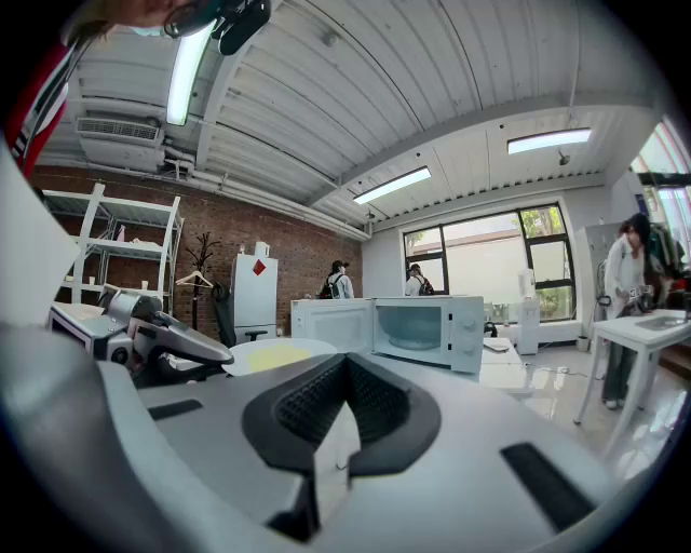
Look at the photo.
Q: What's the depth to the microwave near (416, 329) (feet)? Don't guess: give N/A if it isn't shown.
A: 2.5
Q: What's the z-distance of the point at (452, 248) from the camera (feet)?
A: 9.2
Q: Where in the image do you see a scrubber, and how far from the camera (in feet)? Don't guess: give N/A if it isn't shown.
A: N/A
